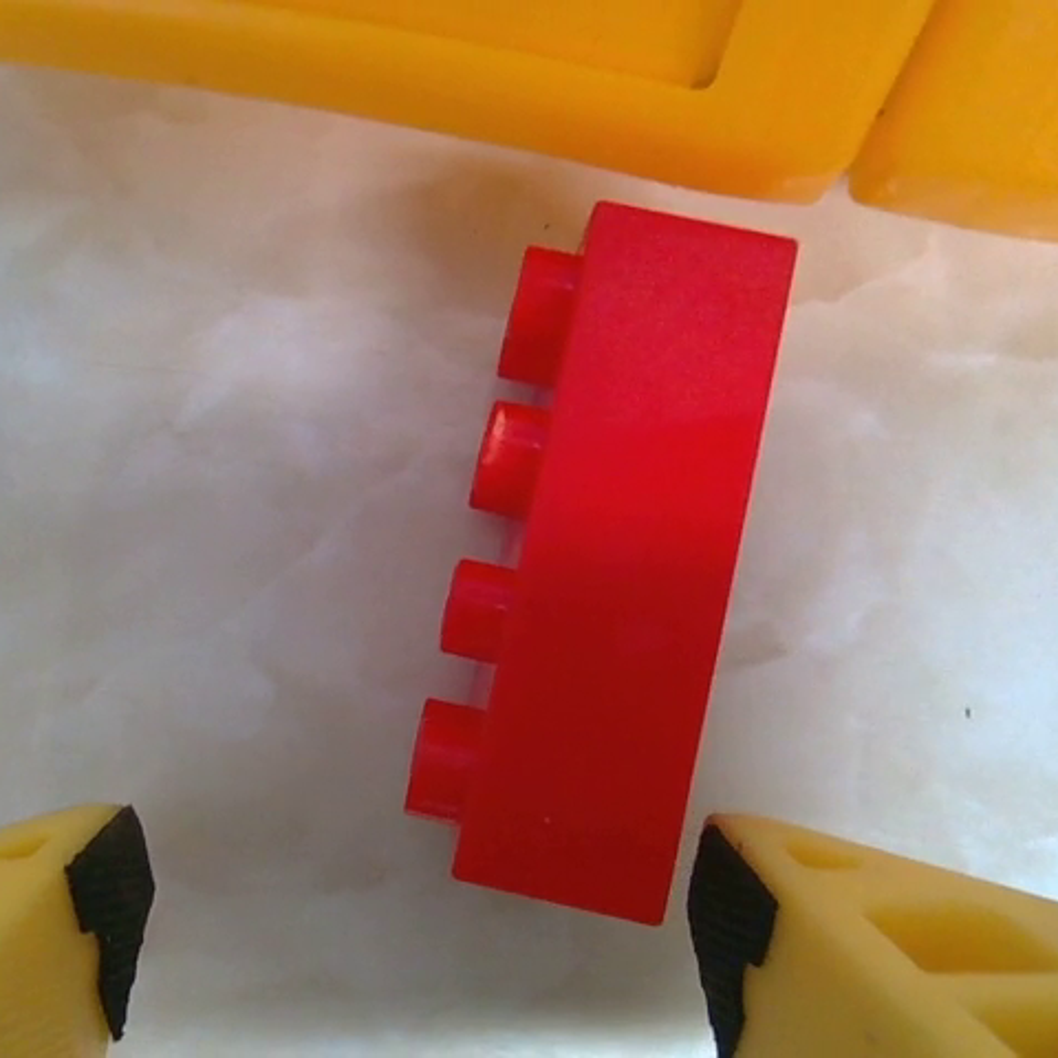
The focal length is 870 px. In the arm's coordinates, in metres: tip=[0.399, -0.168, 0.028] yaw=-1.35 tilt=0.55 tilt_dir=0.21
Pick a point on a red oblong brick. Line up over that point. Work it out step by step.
Red oblong brick: at (624, 563)
Spot straight below the gripper: (417, 823)
Error right in the image ~ 0.019 m
Error up in the image ~ 0.031 m
Image right, in the arm's axes = (cos(yaw), sin(yaw)) = (cos(-1.35), sin(-1.35)) = (0.219, -0.976)
Image up, in the arm's axes = (-sin(yaw), cos(yaw)) = (0.976, 0.219)
Move = error right * image right + error up * image up = 0.019 * (0.219, -0.976) + 0.031 * (0.976, 0.219) = (0.034, -0.012) m
New position = tip + move = (0.399, -0.168) + (0.034, -0.012) = (0.433, -0.180) m
Length of the move = sqrt(0.034**2 + (-0.012)**2) = 0.036 m
Lined up already (within 0.02 m)? 0.036 >= 0.02, so no
